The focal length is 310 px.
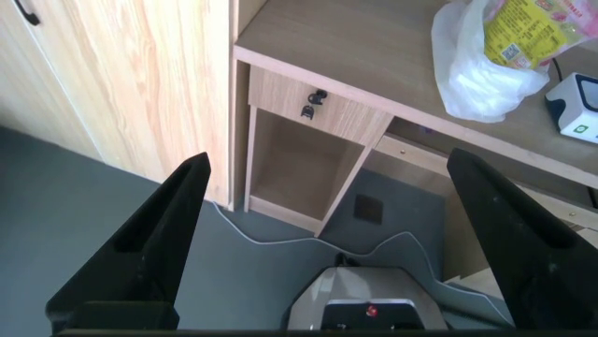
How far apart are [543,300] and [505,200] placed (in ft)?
0.099

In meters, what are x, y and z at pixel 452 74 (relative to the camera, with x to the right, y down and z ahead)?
(0.251, -0.161, 0.488)

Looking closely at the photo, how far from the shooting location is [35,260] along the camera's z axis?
83.3 centimetres

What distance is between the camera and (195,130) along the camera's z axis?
709mm

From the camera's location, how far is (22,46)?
0.647 metres

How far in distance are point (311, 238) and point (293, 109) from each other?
55.3 centimetres

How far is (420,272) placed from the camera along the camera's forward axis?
102.0 cm

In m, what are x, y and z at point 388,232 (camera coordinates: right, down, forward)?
(0.319, 0.202, 1.070)

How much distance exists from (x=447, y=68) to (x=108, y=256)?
1.862 ft

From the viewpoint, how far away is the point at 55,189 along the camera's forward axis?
941 millimetres

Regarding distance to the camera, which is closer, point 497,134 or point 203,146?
point 497,134

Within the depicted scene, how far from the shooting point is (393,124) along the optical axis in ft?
1.980

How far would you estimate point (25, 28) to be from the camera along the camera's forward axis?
1.978 feet

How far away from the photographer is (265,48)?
521mm

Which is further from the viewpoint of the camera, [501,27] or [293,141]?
[293,141]

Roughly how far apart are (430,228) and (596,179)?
24.32 inches

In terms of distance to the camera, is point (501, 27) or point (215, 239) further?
point (215, 239)

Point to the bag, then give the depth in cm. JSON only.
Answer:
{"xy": [481, 80], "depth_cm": 45.8}
